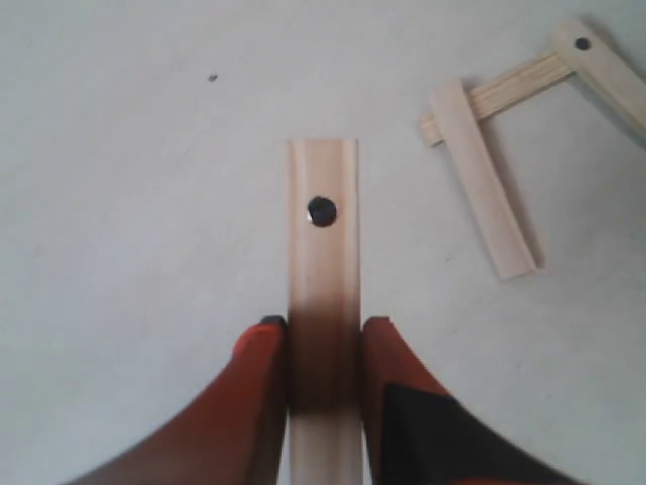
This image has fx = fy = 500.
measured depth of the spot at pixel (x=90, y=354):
28.3cm
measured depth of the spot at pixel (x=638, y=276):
24.0cm
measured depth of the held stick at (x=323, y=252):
11.0cm
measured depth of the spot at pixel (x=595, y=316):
23.9cm
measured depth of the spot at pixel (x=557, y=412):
23.2cm
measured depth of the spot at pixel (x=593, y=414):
22.9cm
